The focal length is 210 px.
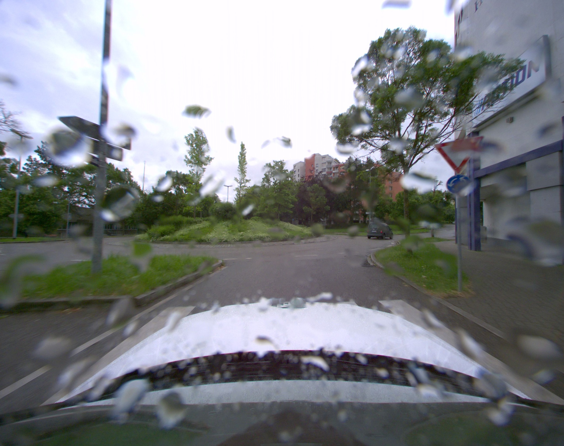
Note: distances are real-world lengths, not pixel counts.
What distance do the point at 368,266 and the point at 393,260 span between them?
118 centimetres

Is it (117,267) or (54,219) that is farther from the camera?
(54,219)

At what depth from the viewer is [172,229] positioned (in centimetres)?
1796

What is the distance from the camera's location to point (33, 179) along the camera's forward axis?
93.3 feet

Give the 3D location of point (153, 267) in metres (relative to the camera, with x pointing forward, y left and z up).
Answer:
(4.97, 3.12, -1.06)

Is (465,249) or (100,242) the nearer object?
(100,242)

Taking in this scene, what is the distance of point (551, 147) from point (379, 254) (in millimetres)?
7810

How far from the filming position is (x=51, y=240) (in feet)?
67.6

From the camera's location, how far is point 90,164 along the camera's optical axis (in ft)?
15.1

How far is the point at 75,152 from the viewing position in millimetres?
4127

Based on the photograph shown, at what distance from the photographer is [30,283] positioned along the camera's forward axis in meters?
4.21

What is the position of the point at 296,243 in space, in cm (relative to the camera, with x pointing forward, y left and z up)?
(1546, -81, -159)

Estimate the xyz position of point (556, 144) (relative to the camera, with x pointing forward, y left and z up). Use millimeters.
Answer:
(8251, -10569, 2965)

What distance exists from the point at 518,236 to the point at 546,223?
168 inches

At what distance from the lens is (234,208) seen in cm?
2223

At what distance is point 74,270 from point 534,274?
1229 centimetres

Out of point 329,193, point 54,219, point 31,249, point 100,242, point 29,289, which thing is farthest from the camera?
point 329,193

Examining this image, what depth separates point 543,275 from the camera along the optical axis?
6081 mm

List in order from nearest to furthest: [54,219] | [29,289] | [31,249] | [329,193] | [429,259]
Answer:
1. [29,289]
2. [429,259]
3. [31,249]
4. [54,219]
5. [329,193]

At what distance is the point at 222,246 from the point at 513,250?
17132 millimetres

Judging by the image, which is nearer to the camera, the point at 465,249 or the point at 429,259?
the point at 429,259

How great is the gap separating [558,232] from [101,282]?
14970 millimetres

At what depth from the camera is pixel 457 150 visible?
4572 millimetres
